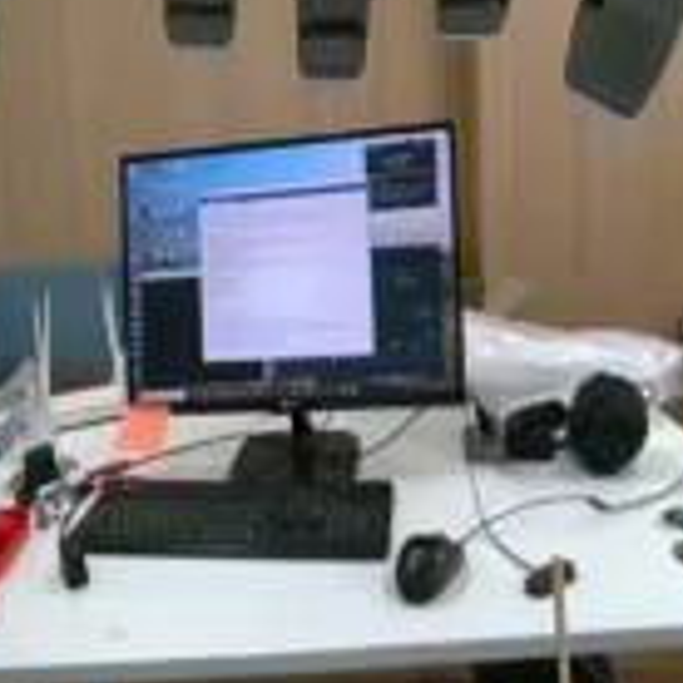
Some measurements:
| farther from lens, the monitor at (289, 274) or the point at (606, 220) | point at (606, 220) |
| the point at (502, 240) → the monitor at (289, 274) length (m) | 1.8 |
| the point at (532, 121) depth from viewpoint (m) | 2.6 |
| the point at (497, 51) distance from viewpoint (m) | 2.6 |
| true distance the point at (274, 150) to the point at (141, 378) (m) | 0.4 |
| Euclidean distance the point at (606, 220) to the point at (532, 121) (m) | 0.4 |
| the point at (507, 284) z distance from camera (m) | 2.7 |
